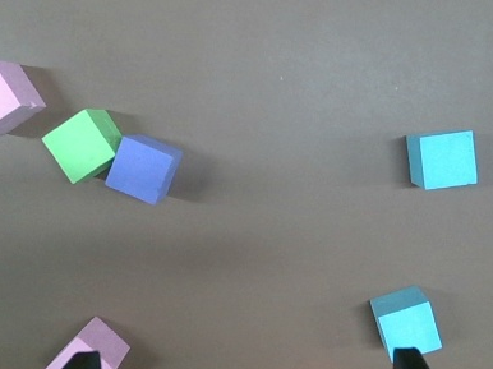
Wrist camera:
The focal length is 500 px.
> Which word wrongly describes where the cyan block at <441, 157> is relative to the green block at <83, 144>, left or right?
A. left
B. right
A
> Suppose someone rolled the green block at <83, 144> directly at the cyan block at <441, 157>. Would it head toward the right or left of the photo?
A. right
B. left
A
